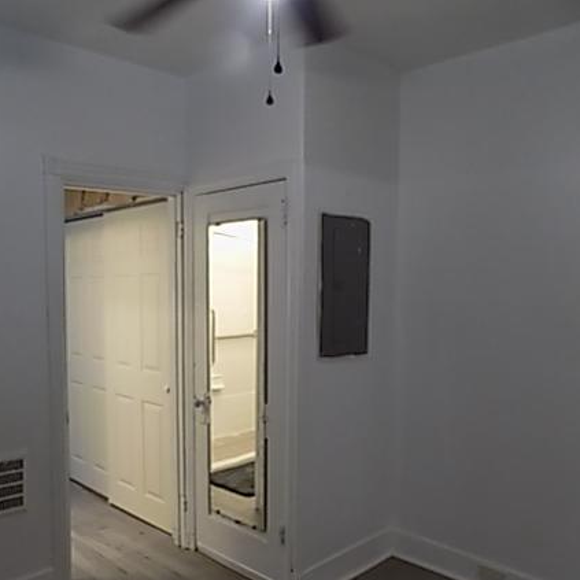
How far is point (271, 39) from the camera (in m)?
1.42
